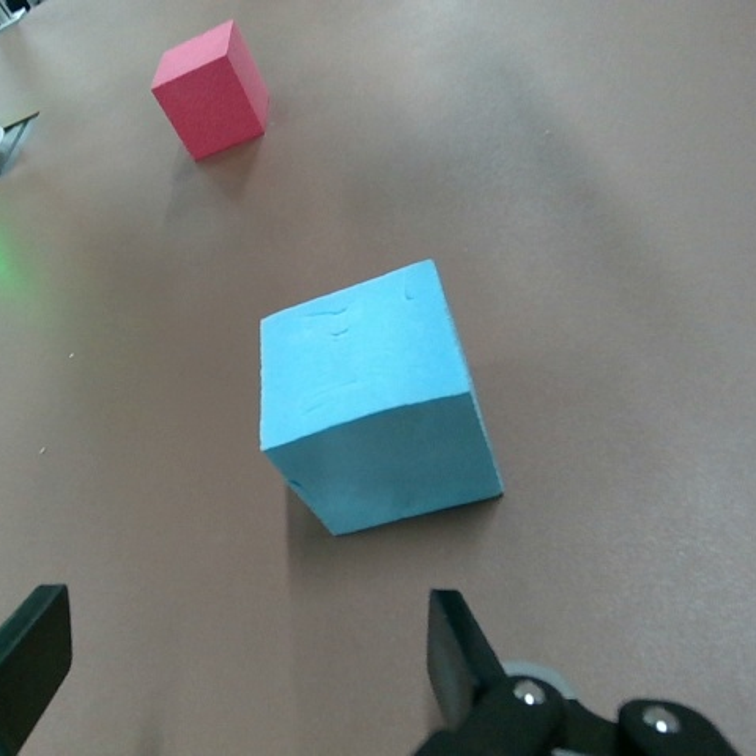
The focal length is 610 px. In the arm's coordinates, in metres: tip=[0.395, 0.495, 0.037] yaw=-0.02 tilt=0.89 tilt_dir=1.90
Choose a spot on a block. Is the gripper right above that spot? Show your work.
Block: pixel (374, 433)
Going straight down, the gripper lands at: (320, 650)
Gap right in the picture ≈ 0.039 m
Gap up in the picture ≈ 0.042 m
Picture right, in the arm's axes = (cos(yaw), sin(yaw)) = (cos(-0.02), sin(-0.02)) = (1.000, -0.020)
Picture up, in the arm's axes = (-sin(yaw), cos(yaw)) = (0.020, 1.000)
Move = gap right × picture right + gap up × picture up = 0.039 × (1.000, -0.020) + 0.042 × (0.020, 1.000) = (0.040, 0.041) m
Target = tip + move = (0.395, 0.495) + (0.040, 0.041) = (0.435, 0.536) m
Distance to move = √(0.040² + 0.041²) = 0.057 m
Lined up (within 0.02 m)? 0.057 ≥ 0.02, so no
